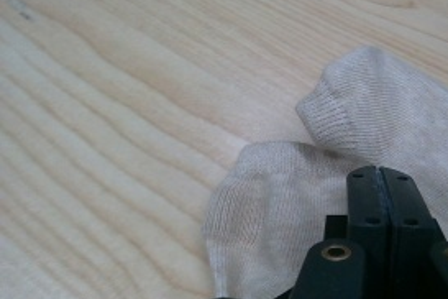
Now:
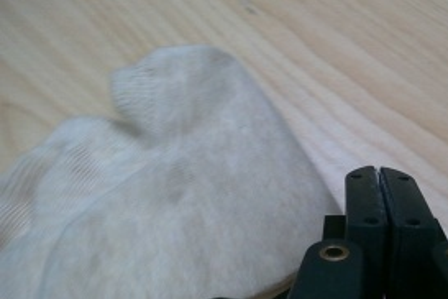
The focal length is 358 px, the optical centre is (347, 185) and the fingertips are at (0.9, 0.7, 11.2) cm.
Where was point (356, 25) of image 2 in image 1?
[164, 20]
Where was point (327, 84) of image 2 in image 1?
[116, 97]
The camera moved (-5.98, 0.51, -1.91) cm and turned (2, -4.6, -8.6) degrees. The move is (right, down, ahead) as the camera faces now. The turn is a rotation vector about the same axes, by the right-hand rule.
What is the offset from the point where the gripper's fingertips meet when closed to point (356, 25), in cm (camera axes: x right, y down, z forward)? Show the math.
Match in image 1: (164, 20)
Lens distortion: small
With the camera's turn undone = (164, 20) rotated by (-2, 4.6, 8.6) degrees = (225, 18)
Shift in x = 225 − 356 = -131 px
Pixels from centre = 225 − 347 = -122 px
Depth = (focal length × move right − pixels from centre × move ahead) ÷ shift = (358 × (-5.98) − (-122) × (-1.91)) ÷ (-131) = (-2140.84 − 233.02) ÷ (-131) = -2373.86 ÷ (-131) = 18.1 cm
Right of the camera = (x − centre x) × depth ÷ focal length = (356 − 347) × 18.1 ÷ 358 = 0.5 cm
Down from the camera = (y − centre y) × depth ÷ focal length = (25 − 185) × 18.1 ÷ 358 = -8.1 cm
Offset = (right, down, depth) − fingertips = (0.5, -8.1, 18.1) − (0.9, 0.7, 11.2) = (-0.4, -8.8, 6.9) cm
Between the fingers? no
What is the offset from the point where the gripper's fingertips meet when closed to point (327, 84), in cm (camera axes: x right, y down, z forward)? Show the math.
Match in image 1: (116, 97)
Lens distortion: small
With the camera's turn undone = (116, 97) rotated by (-2, 4.6, 8.6) degrees = (170, 84)
Shift in x = 170 − 327 = -157 px
Pixels from centre = 170 − 347 = -177 px
Depth = (focal length × move right − pixels from centre × move ahead) ÷ shift = (358 × (-5.98) − (-177) × (-1.91)) ÷ (-157) = (-2140.84 − 338.07) ÷ (-157) = -2478.91 ÷ (-157) = 15.8 cm
Right of the camera = (x − centre x) × depth ÷ focal length = (327 − 347) × 15.8 ÷ 358 = -0.9 cm
Down from the camera = (y − centre y) × depth ÷ focal length = (84 − 185) × 15.8 ÷ 358 = -4.5 cm
Offset = (right, down, depth) − fingertips = (-0.9, -4.5, 15.8) − (0.9, 0.7, 11.2) = (-1.8, -5.2, 4.6) cm
Between the fingers? no
